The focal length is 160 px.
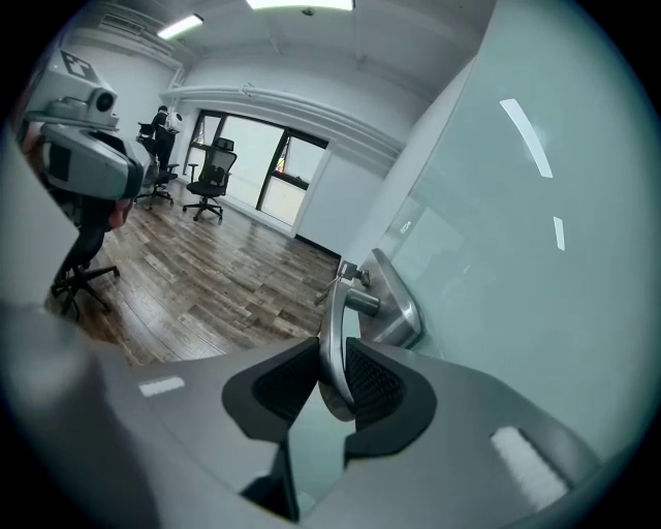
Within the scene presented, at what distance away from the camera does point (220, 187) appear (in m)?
1.92

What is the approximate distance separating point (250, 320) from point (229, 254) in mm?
890

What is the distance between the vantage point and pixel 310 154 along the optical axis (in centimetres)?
228.3

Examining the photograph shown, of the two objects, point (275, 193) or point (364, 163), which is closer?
point (364, 163)

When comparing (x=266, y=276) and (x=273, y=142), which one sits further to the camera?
(x=273, y=142)

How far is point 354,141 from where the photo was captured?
1933 mm

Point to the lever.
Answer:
(334,347)

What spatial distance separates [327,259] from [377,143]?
1.96m

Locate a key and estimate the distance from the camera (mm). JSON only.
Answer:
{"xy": [351, 270], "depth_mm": 185}

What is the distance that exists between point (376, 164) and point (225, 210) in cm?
257.5

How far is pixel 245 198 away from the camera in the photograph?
8.760 feet

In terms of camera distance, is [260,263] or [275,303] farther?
[260,263]

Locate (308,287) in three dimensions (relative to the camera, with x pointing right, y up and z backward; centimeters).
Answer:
(-27.9, -31.2, -182.3)

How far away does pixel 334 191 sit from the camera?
230.8 cm

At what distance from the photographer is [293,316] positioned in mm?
1391

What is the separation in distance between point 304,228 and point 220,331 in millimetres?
1990

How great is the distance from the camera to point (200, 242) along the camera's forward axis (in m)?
1.51

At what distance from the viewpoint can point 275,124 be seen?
82.44 inches

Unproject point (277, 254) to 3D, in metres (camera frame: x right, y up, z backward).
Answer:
(-0.745, 0.093, -2.065)
